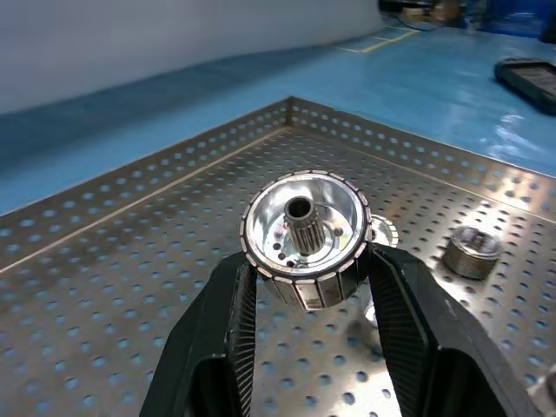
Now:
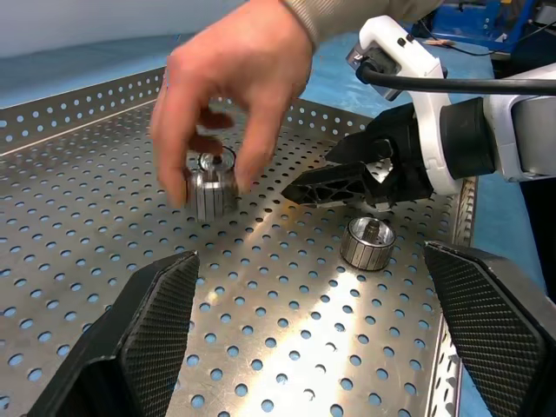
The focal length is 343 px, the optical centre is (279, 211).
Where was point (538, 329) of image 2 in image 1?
on the gripper
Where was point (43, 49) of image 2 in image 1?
[166, 70]
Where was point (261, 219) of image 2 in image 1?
hidden
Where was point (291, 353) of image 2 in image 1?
out of view
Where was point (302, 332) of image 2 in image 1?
out of view
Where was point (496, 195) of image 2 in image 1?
out of view
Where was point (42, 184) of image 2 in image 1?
[182, 243]
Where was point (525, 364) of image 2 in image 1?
on the gripper
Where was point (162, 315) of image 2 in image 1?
on the gripper
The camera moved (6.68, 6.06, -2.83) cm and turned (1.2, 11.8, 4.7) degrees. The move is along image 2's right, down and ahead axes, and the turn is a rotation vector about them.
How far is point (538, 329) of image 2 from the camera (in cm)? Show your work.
Match in image 1: it moves with the camera, so can't triangulate
Depth by eye ≈ 6.1 cm
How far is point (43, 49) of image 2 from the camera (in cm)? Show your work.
Match in image 1: (166, 70)
Lens distortion: too large to triangulate
Depth by eye ≈ 55.3 cm
